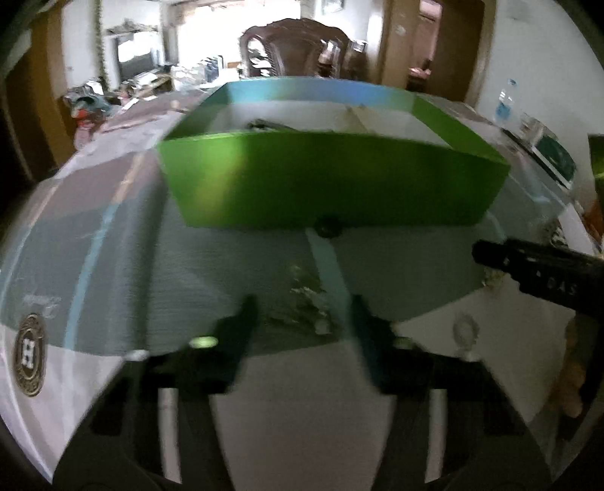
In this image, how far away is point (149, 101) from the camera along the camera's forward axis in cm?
44.5

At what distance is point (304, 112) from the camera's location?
272 mm

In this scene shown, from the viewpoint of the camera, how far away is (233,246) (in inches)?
6.30

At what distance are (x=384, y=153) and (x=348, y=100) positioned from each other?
20.6 cm

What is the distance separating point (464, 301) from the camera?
137 mm

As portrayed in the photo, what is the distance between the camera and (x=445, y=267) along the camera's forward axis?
0.515ft

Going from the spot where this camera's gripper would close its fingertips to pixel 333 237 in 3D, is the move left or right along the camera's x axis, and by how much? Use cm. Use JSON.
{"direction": "right", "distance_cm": 2.4}

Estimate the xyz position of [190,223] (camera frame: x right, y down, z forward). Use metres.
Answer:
(-0.083, -0.012, 0.159)

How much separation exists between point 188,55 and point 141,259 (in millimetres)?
6099

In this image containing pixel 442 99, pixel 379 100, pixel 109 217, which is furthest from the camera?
pixel 442 99

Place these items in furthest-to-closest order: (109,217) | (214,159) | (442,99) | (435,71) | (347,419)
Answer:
(435,71) > (442,99) > (109,217) > (214,159) > (347,419)

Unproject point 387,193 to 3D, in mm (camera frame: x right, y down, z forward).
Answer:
(60, -32, 153)

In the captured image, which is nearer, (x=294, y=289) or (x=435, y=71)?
(x=294, y=289)

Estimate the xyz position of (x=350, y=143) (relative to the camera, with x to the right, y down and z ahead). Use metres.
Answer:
(0.028, -0.054, 0.122)

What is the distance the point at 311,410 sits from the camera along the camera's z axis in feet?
0.310

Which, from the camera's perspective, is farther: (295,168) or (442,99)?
(442,99)

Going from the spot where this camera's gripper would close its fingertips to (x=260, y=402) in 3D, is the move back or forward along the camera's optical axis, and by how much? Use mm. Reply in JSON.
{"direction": "back", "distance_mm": 35}

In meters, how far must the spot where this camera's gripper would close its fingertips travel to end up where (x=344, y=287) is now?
0.031

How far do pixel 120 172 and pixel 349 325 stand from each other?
31.3 centimetres

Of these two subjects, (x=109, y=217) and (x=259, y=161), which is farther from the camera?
(x=109, y=217)

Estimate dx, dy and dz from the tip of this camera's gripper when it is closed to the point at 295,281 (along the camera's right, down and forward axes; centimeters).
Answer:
(-0.4, -0.8, 1.4)

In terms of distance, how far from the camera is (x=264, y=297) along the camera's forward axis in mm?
136

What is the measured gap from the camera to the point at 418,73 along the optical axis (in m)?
3.410

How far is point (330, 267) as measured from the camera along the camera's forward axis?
0.503 feet

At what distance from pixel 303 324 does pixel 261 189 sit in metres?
0.086

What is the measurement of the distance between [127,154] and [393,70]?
7.554 ft

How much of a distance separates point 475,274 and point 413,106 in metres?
0.260
